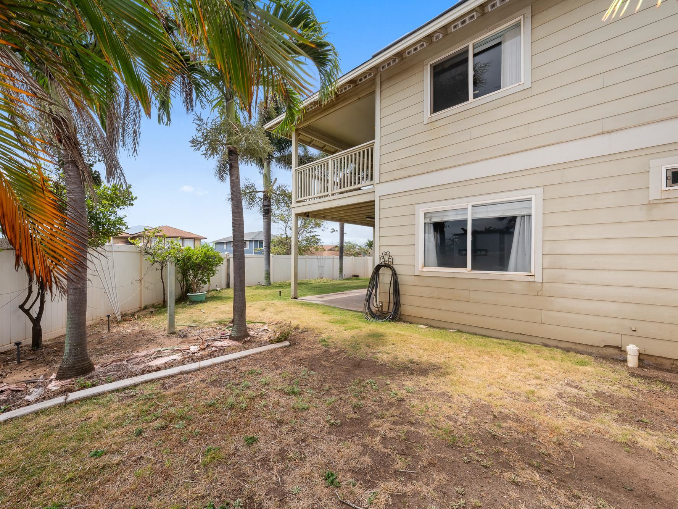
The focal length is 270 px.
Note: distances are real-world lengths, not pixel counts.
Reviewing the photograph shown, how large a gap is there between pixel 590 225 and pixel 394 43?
15.0 feet

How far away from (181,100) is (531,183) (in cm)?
534

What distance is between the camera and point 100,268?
5399 mm

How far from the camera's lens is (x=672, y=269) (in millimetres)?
3195

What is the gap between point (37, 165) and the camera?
145 centimetres

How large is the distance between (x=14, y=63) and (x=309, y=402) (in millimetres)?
2964

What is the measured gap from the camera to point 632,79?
342cm

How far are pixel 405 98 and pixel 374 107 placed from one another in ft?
5.26

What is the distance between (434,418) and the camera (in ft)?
7.25

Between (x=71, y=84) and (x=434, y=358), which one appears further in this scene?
(x=434, y=358)

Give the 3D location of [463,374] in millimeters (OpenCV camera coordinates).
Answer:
(1381, 1341, 3054)

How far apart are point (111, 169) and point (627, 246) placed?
18.7ft

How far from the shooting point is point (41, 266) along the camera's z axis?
1477mm

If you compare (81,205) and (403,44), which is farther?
(403,44)

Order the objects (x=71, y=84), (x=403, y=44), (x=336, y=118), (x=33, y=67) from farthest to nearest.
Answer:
1. (x=336, y=118)
2. (x=403, y=44)
3. (x=33, y=67)
4. (x=71, y=84)

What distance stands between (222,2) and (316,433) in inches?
114

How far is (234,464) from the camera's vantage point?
5.47ft

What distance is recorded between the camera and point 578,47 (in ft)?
12.4

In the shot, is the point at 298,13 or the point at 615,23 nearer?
the point at 298,13

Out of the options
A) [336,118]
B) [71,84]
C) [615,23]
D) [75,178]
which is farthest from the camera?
[336,118]

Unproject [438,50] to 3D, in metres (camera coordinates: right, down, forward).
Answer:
(1.81, -3.74, 5.01)

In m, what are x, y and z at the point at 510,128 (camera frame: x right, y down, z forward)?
(2.68, -1.98, 4.31)

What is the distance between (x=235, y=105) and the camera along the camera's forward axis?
4.01 m
